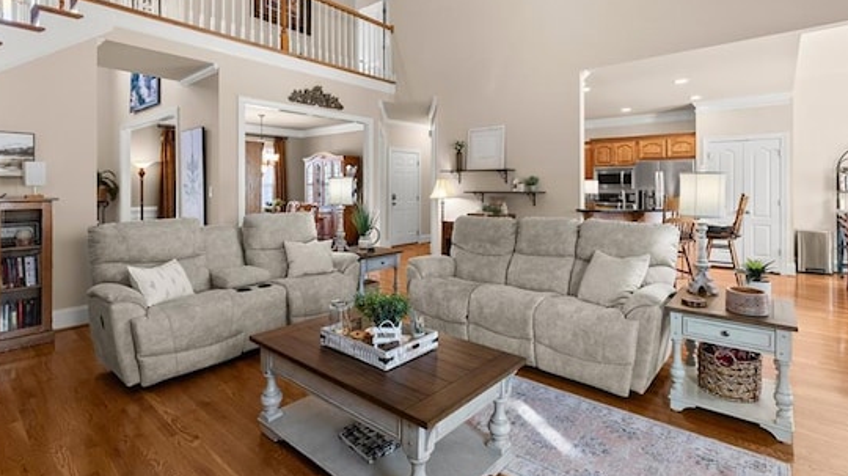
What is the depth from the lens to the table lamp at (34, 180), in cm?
361.5
